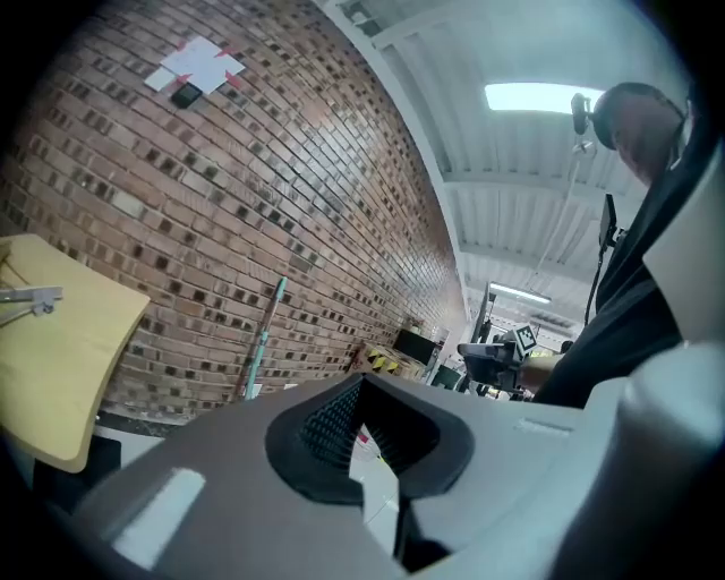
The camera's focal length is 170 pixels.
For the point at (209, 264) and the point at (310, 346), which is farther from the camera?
The point at (310, 346)
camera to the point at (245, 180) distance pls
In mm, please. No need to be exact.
About 515mm
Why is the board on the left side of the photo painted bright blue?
It's yellow, not blue.
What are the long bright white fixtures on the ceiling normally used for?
Lighting
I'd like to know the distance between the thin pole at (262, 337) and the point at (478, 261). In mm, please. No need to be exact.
About 4013mm
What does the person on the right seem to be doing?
Operating a hand-held gripper device
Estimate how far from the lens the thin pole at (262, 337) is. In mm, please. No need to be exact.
About 678mm
